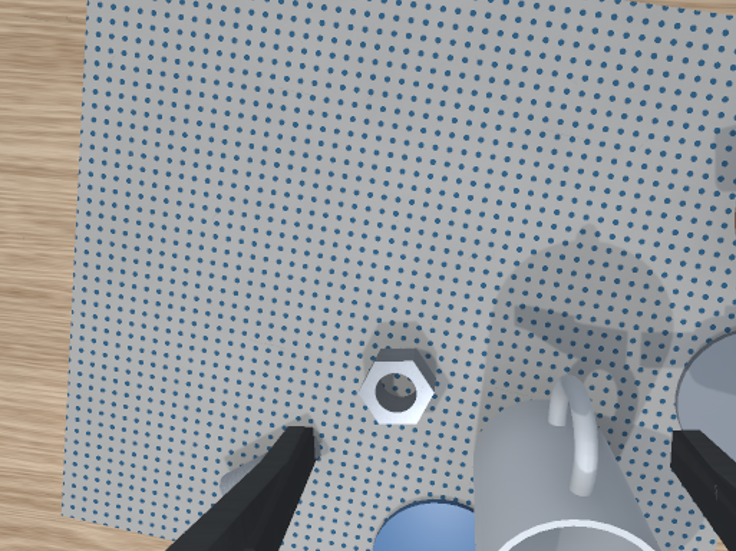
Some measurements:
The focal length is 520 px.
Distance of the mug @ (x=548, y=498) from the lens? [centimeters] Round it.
Around 22 cm.
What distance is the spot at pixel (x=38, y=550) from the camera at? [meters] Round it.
It's roughly 0.40 m from the lens.
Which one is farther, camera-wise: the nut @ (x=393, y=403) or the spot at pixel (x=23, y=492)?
It's the spot at pixel (x=23, y=492).
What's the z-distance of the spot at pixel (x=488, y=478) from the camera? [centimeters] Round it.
It's roughly 27 cm from the lens.
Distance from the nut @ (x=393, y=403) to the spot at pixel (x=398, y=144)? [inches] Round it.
About 6 in.
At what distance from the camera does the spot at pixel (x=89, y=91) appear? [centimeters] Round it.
32 cm from the camera.
